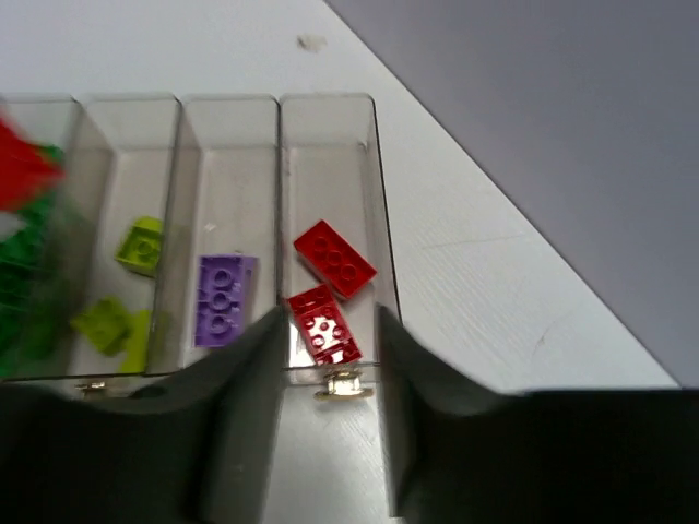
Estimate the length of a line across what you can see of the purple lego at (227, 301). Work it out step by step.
Real size ≈ 3.6 cm
Edges: (197, 298), (249, 304)
Size in the image = √((249 - 197)² + (304 - 298)²) = 52 px
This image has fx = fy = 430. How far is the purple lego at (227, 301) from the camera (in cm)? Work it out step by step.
Depth = focal length × real size / size in the image = 430 × 3.6 / 52 = 29.8 cm
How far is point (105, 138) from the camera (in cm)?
37.1
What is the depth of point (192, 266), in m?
0.35
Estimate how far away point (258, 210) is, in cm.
37.1
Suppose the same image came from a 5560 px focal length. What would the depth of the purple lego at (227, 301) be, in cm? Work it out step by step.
Depth = focal length × real size / size in the image = 5560 × 3.6 / 52 = 384.9 cm
